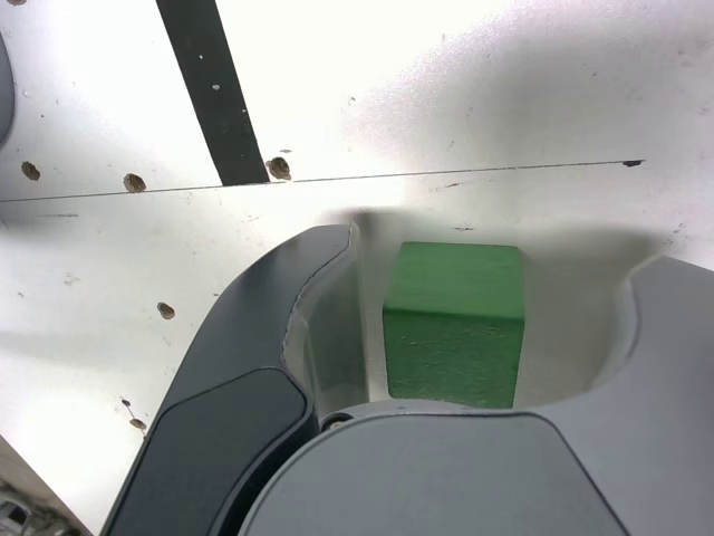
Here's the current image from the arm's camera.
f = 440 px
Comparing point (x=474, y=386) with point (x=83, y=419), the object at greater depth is point (x=83, y=419).
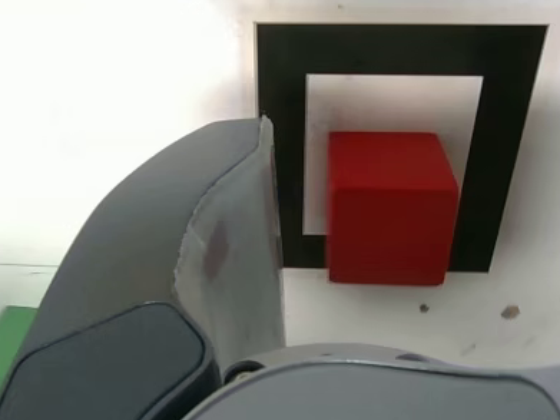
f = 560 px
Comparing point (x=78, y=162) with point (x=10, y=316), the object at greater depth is point (x=10, y=316).
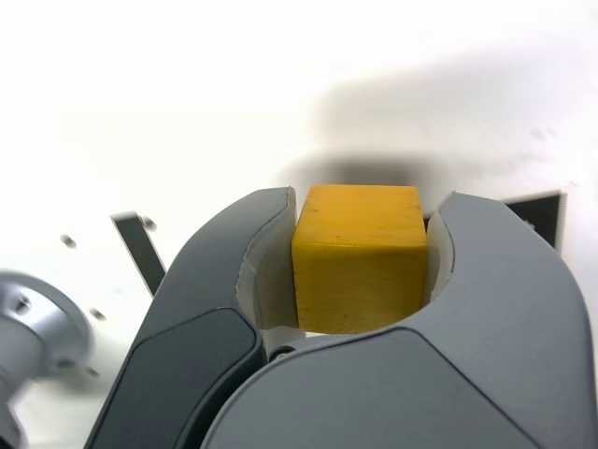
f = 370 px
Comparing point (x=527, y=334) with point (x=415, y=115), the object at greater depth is point (x=415, y=115).
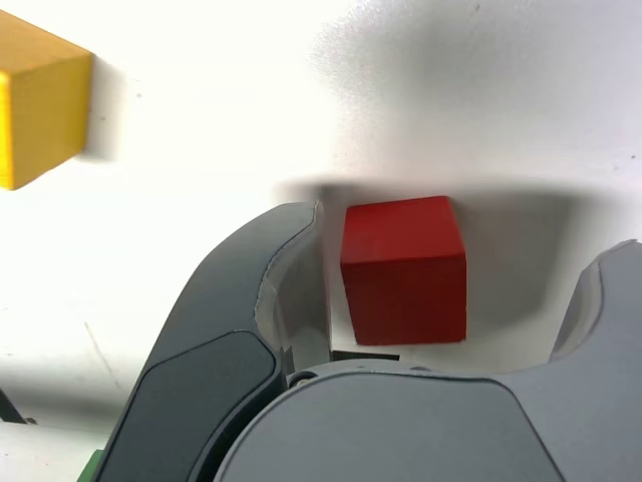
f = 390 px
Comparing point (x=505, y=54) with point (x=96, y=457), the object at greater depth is point (x=96, y=457).
